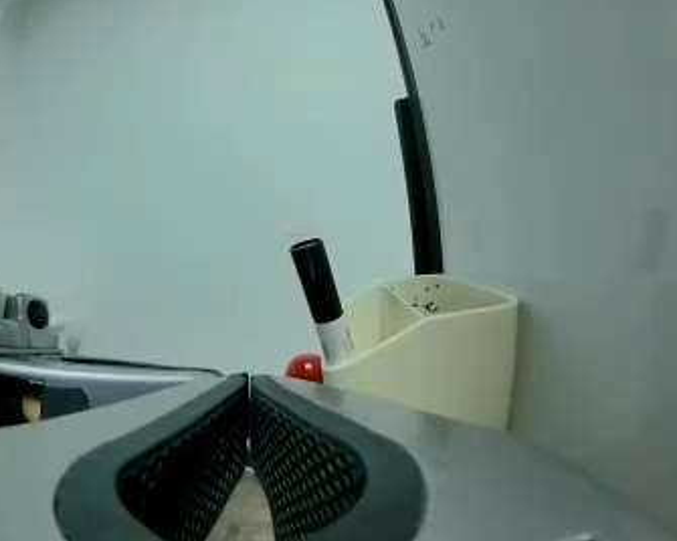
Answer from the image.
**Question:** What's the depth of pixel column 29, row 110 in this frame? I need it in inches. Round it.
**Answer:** I'd estimate 40 in.

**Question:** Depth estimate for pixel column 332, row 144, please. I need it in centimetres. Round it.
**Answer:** I'd estimate 124 cm.

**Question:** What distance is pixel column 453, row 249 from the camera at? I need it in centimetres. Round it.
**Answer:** It's about 25 cm away.

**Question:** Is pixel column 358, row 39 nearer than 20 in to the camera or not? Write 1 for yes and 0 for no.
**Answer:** 0

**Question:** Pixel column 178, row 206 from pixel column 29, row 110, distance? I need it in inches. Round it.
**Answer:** It comes to 49 in.

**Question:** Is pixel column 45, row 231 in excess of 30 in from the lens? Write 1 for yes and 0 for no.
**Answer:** 1

